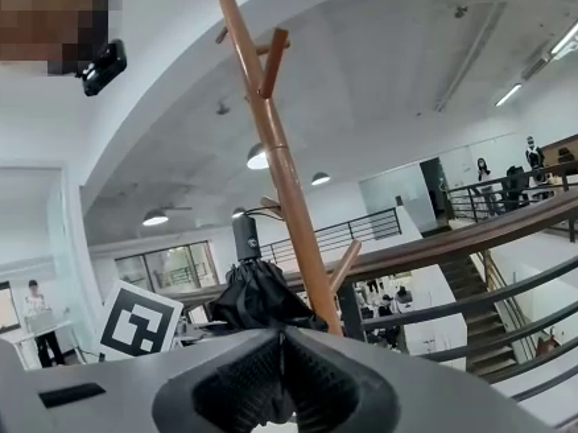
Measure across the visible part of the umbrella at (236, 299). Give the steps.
Real span: about 10.8 cm
Edges: (211, 317), (280, 270)
Span in pixels = sqrt((280 - 211)^2 + (317 - 270)^2) = 83 px
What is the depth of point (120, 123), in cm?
107.4
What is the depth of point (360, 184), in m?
5.87
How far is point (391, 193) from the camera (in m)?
5.53
